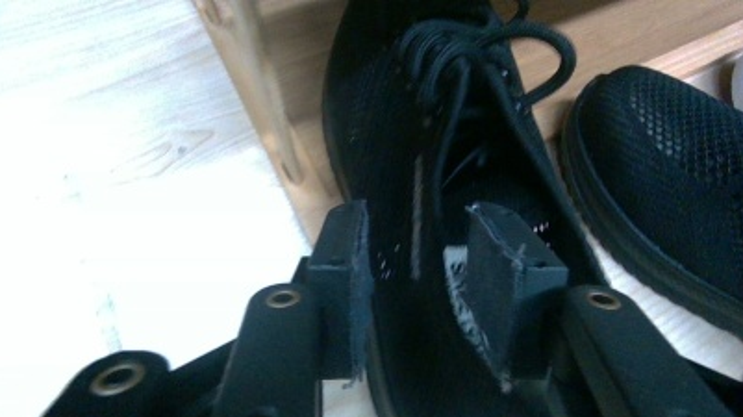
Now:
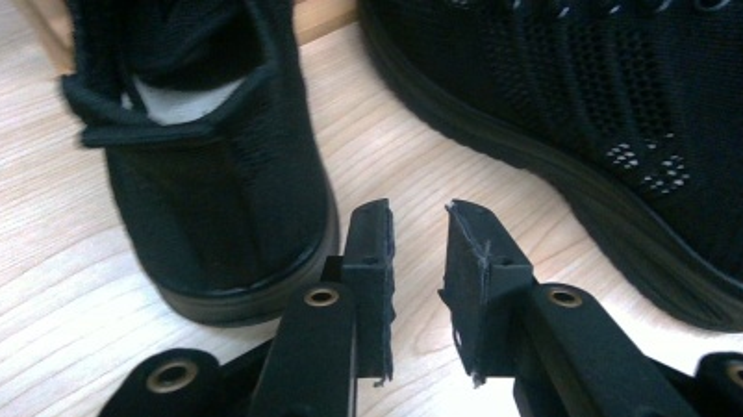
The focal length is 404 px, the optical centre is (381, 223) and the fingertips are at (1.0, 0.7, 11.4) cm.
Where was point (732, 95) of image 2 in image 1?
out of view
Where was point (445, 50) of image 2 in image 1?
[674, 217]
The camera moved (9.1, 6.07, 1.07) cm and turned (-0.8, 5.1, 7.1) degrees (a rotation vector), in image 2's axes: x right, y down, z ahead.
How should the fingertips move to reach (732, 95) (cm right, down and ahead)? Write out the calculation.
Match in image 1: out of view, so can't triangulate
Estimated depth ≈ 13.3 cm
Right of the camera ≈ 11.7 cm
Down from the camera ≈ -4.3 cm
From the fingertips = (right, down, depth) - fingertips = (11.7, -4.3, 13.3) - (1.0, 0.7, 11.4) = (10.7, -5.0, 1.9) cm
Is that point where the fingertips would close? no
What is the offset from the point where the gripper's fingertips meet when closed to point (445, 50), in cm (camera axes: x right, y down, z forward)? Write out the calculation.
Match in image 1: (674, 217)
Lens distortion: small
Corrected for the turn = (674, 217) rotated by (0.8, -5.1, -7.1) degrees = (620, 180)
Disparity in x = 620 - 445 = 175 px
Pixels from centre = 620 - 381 = 239 px
Depth = (focal length · move right - pixels from centre · move ahead) / disparity = (404 · 9.1 - 239 · 1.07) / 175 = (3676.4 - 255.73) / 175 = 3420.67 / 175 = 19.5 cm
Right of the camera = (x - centre x) · depth / focal length = (445 - 381) · 19.5 / 404 = 3.1 cm
Down from the camera = (y - centre y) · depth / focal length = (50 - 223) · 19.5 / 404 = -8.4 cm
From the fingertips = (right, down, depth) - fingertips = (3.1, -8.4, 19.5) - (1.0, 0.7, 11.4) = (2.1, -9.1, 8.1) cm
Is that point where the fingertips would close? no
